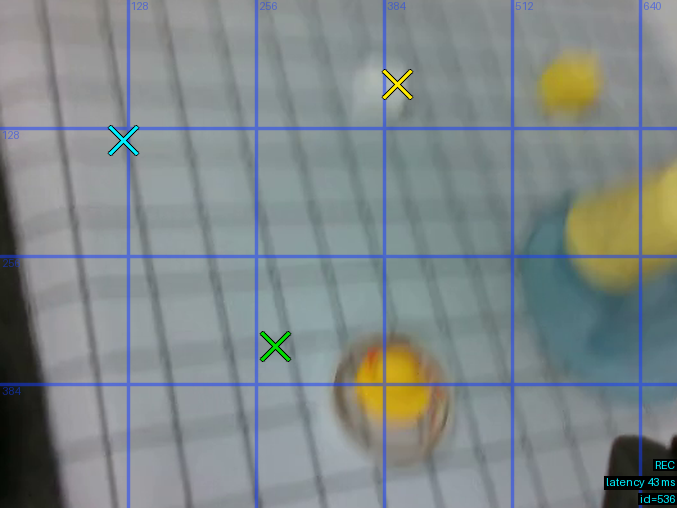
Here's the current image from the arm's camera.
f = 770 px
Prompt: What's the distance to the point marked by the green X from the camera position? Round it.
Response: 20 inches

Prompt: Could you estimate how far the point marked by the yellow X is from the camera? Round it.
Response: 24 inches

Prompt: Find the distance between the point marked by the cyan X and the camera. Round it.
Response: 20 inches

